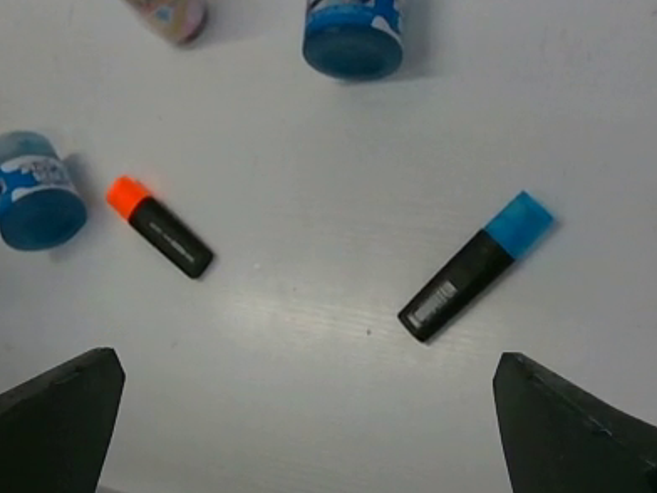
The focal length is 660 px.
Measured from the fingertips, the marker located at [506, 238] is 25.2 cm away.
